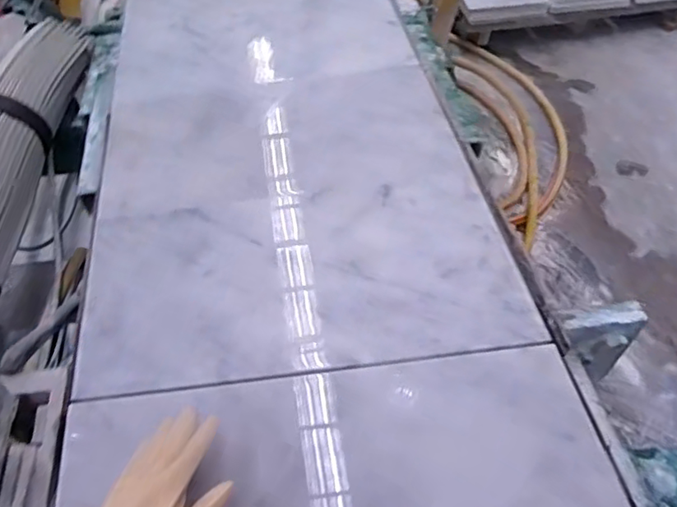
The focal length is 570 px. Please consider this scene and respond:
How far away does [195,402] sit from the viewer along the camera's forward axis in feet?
2.21

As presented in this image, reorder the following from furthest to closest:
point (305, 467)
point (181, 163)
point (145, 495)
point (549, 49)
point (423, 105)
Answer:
1. point (549, 49)
2. point (423, 105)
3. point (181, 163)
4. point (305, 467)
5. point (145, 495)

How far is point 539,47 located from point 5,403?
2572mm

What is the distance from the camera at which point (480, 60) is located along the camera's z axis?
2.25 m

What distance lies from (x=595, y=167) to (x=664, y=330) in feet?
1.98

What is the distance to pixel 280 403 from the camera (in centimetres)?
67.7

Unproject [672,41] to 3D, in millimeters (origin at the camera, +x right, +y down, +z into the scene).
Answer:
(1333, -862, 2456)

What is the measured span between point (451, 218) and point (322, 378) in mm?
331

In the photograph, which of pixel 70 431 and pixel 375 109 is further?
pixel 375 109

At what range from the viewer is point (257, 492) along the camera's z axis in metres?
0.62

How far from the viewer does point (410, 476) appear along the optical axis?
652 mm

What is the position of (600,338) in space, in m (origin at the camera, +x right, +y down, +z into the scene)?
(0.358, 0.116, 0.844)

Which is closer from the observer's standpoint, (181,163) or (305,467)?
(305,467)

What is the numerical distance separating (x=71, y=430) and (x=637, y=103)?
221.1cm

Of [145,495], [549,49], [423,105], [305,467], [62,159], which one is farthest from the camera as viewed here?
[549,49]

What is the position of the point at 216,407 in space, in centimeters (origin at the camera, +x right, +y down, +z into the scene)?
(-14.7, 18.5, 67.2)

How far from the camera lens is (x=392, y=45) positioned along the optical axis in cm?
112.8

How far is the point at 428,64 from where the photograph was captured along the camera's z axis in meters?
1.10

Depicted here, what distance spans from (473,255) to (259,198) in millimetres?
327

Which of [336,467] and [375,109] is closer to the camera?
[336,467]

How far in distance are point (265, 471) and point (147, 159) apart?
0.55m

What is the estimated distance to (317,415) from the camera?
2.197 ft

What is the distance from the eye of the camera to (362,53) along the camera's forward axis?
3.656 ft
